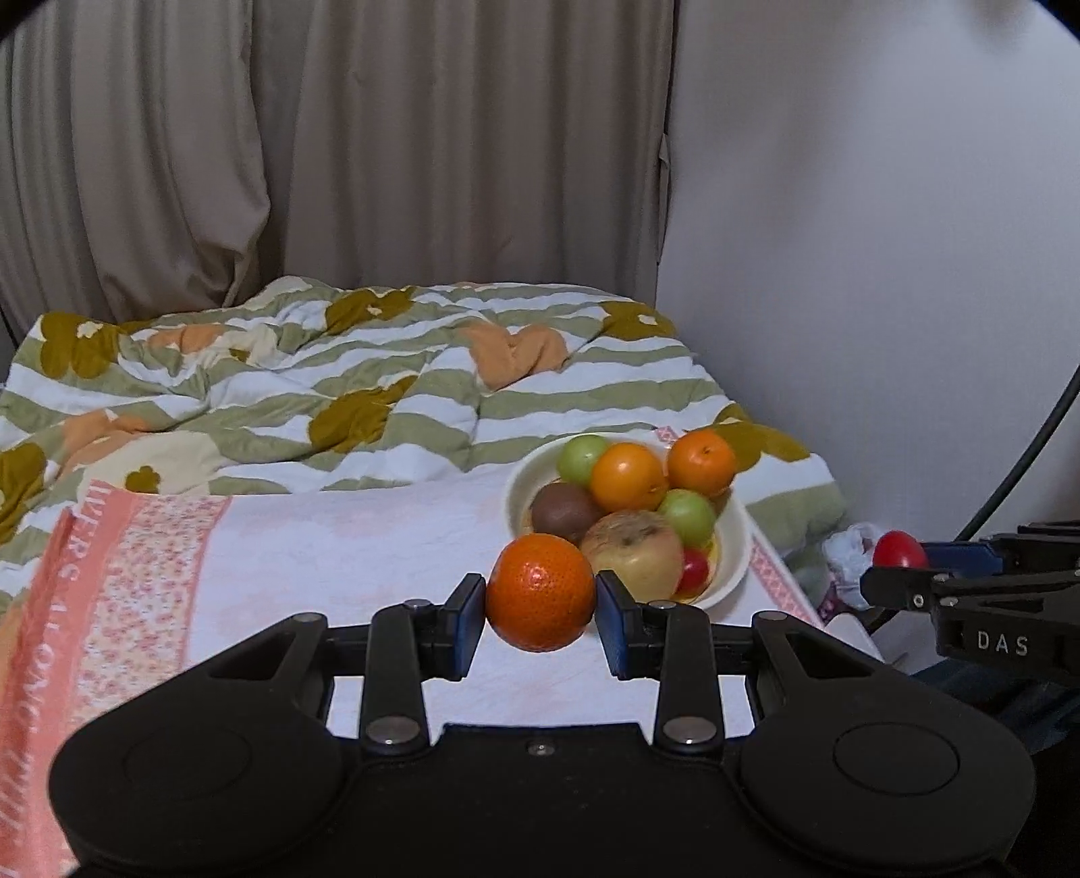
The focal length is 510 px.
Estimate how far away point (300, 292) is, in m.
1.126
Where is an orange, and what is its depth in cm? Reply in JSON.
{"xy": [541, 592], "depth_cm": 13.8}
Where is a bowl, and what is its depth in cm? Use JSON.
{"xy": [534, 471], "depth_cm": 42.9}
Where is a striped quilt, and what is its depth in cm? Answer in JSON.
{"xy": [312, 385], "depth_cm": 89.4}
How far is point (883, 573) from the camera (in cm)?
17.8
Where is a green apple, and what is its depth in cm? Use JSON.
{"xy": [692, 517], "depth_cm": 37.1}
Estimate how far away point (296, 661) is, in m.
0.079
